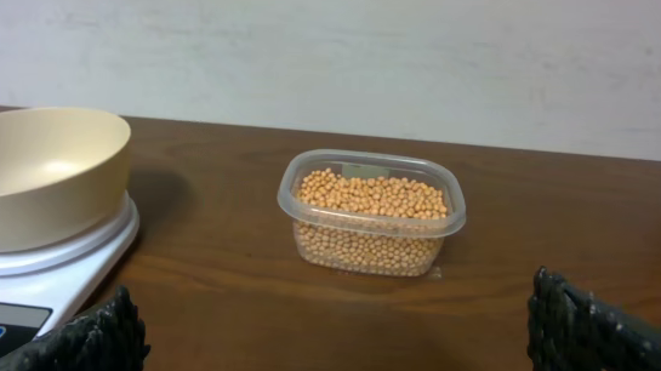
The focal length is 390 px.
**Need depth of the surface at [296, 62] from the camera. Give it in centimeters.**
Roughly 56.9cm.

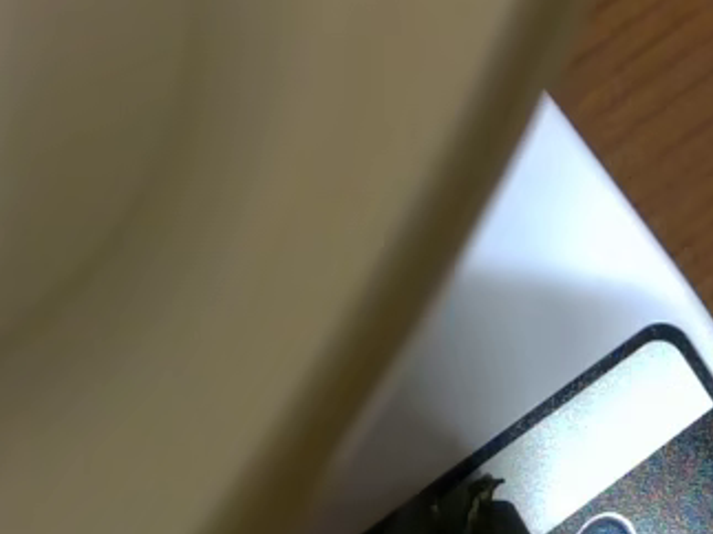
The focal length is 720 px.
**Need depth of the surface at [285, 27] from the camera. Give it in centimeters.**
Roughly 11.0cm.

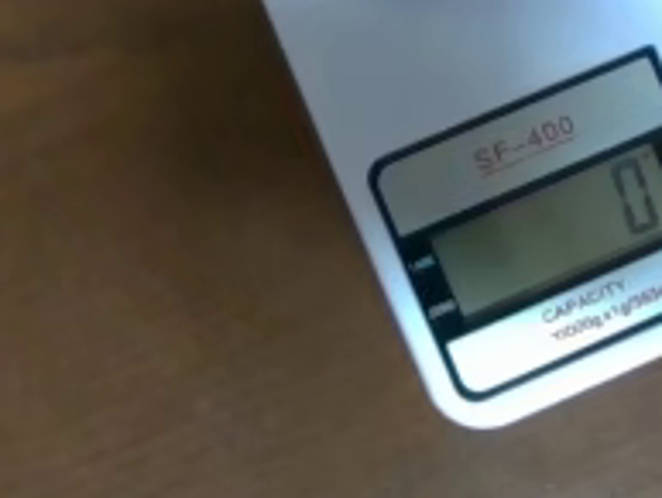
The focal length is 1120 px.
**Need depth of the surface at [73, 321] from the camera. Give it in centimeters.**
Roughly 26.4cm.

